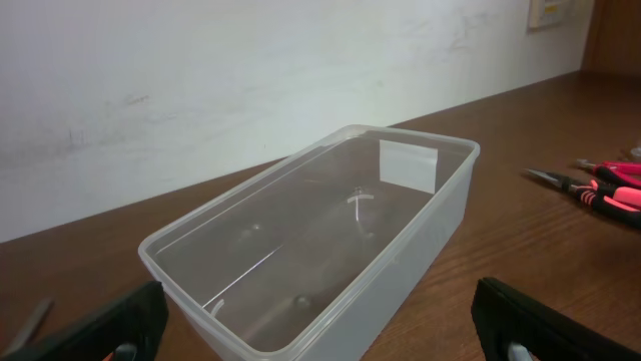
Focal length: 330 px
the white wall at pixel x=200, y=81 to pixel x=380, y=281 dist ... 46.5 centimetres
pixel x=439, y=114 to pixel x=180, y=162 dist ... 56.0 centimetres
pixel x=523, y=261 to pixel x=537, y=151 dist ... 27.4 centimetres
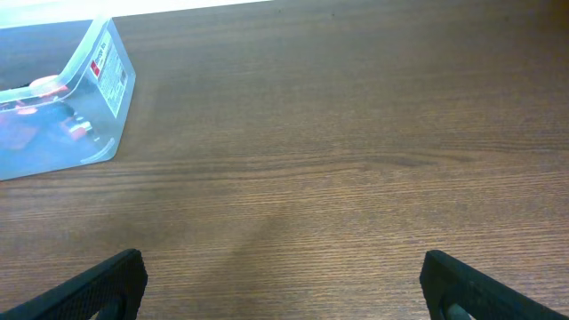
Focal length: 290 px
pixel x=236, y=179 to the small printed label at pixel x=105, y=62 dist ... 18.3 centimetres
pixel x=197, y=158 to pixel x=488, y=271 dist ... 26.0 centimetres
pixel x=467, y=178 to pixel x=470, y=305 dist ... 21.7 centimetres
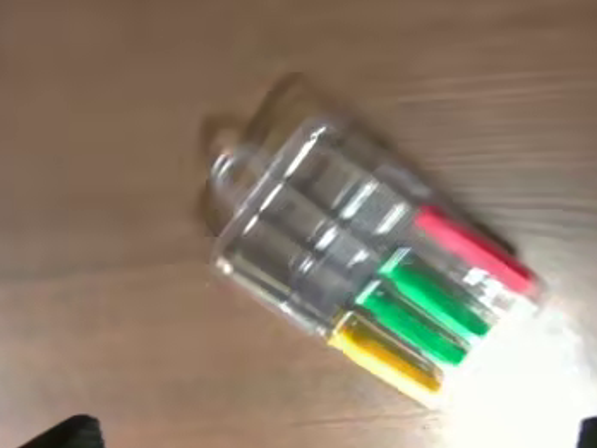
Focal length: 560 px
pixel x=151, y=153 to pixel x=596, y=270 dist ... 18.5 centimetres
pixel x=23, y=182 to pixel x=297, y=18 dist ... 12.1 centimetres
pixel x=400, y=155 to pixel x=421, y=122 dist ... 1.4 centimetres
